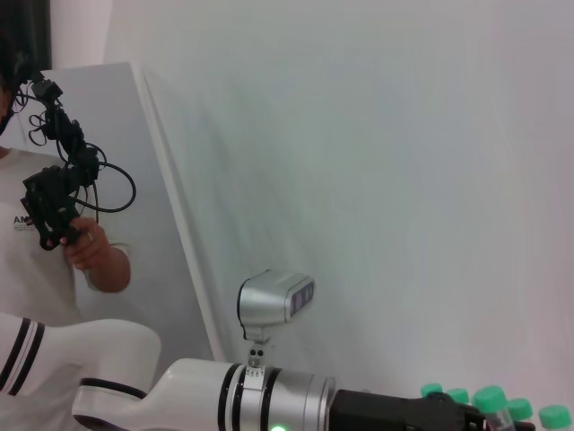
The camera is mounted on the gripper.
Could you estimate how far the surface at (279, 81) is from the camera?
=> It's roughly 41.8 inches from the lens.
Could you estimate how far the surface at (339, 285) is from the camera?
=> It's roughly 40.5 inches from the lens.
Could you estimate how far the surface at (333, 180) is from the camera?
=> It's roughly 38.1 inches from the lens.
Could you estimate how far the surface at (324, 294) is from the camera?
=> It's roughly 42.8 inches from the lens.
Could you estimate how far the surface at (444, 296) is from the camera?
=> It's roughly 30.1 inches from the lens.
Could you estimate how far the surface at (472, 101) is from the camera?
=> It's roughly 25.6 inches from the lens.
